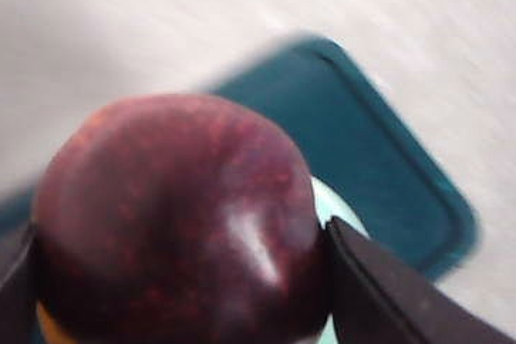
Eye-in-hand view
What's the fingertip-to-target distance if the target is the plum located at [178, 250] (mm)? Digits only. 24
